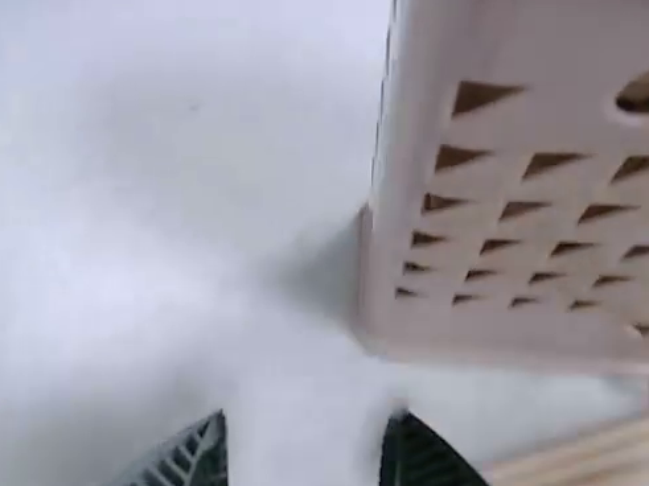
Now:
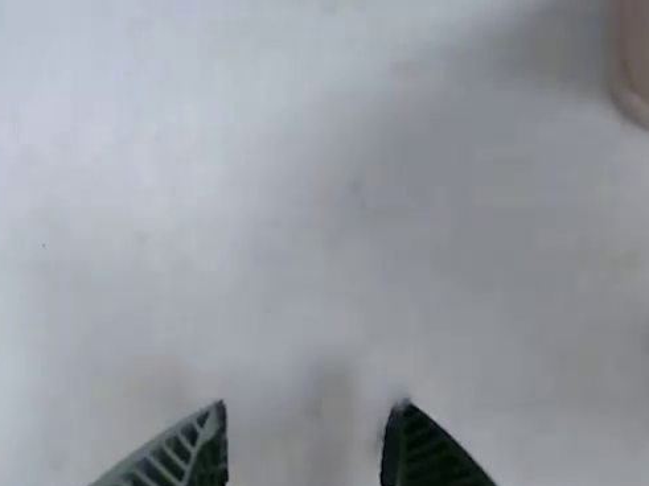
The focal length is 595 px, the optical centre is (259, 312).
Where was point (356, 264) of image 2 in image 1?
hidden
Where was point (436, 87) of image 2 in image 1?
[247, 309]
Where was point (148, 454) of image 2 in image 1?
on the gripper
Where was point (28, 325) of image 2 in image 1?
out of view
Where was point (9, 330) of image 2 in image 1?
out of view
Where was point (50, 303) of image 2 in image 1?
out of view
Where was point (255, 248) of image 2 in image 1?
[110, 422]
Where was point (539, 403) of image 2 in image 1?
out of view
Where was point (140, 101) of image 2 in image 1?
[23, 292]
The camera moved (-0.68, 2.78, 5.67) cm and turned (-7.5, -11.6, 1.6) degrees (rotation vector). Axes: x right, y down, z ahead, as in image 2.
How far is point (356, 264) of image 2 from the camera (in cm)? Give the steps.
Same point in image 1: hidden, so can't triangulate
Depth ≈ 14.8 cm
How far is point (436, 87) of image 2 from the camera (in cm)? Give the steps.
Same point in image 1: (247, 309)
Lens distortion: small
Without the rotation = (247, 309) rotated by (7.5, 11.6, -1.6) degrees = (368, 228)
Shift in y = 228 - 87 = 141 px
Pixels from centre = 228 - 312 = -84 px
Depth = (focal length * move down - pixels from centre * move ahead) / shift = (595 * 2.78 - (-84) * 5.67) / 141 = (1654.1 - (-476.28)) / 141 = 2130.38 / 141 = 15.1 cm
